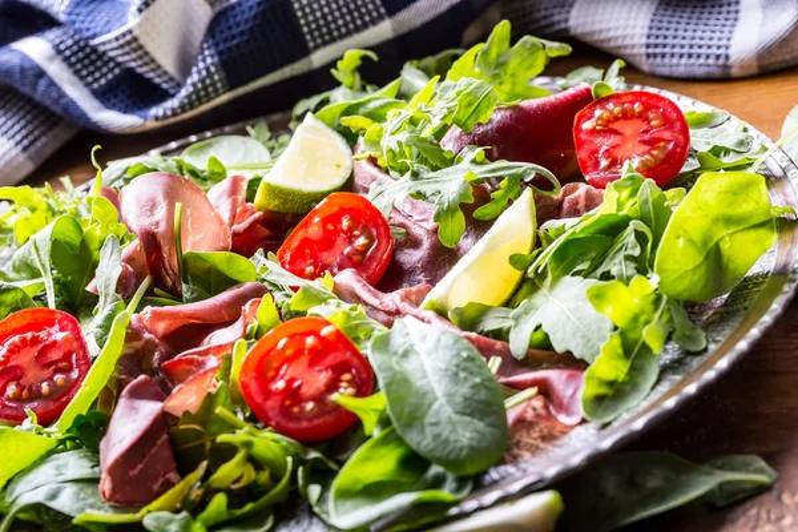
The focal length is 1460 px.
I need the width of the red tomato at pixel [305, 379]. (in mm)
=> 39 mm
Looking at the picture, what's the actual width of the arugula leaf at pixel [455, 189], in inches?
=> 1.2 in
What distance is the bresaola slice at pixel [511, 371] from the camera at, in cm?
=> 43.7 cm
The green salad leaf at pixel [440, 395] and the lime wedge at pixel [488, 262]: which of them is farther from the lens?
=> The lime wedge
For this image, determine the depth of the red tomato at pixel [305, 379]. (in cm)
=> 42.5 cm
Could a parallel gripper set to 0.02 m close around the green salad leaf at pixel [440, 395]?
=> No
